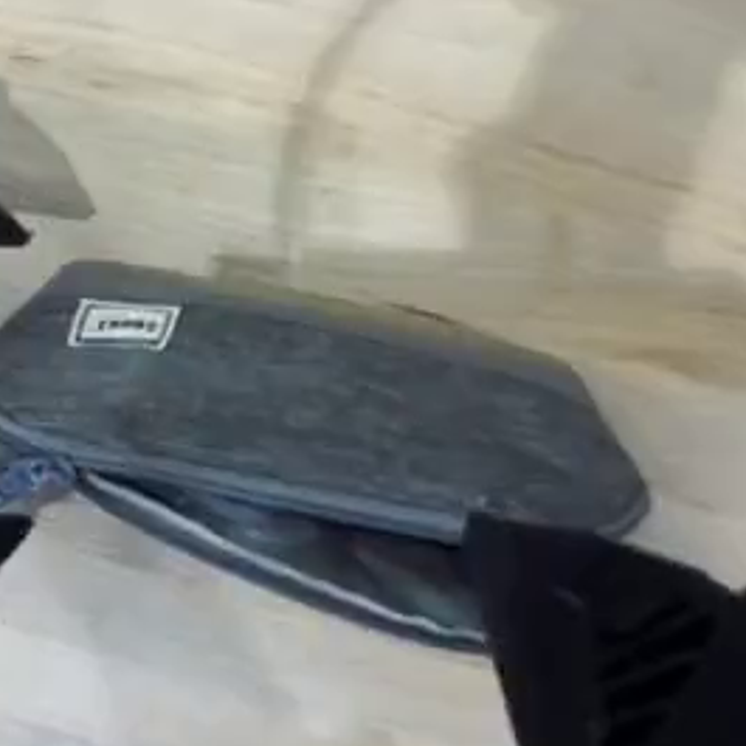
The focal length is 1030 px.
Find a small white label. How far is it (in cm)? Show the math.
Location: (128, 325)
Edge pixels: (75, 321), (173, 328)
Size in the image = √((173 - 75)² + (328 - 321)²) = 98 px
Actual size ≈ 3.6 cm
Distance from the camera = focal length × actual size / size in the image = 1030 × 3.6 / 98 = 37.8 cm
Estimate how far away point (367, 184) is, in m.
0.369
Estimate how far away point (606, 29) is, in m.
0.337
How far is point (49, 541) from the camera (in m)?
0.444
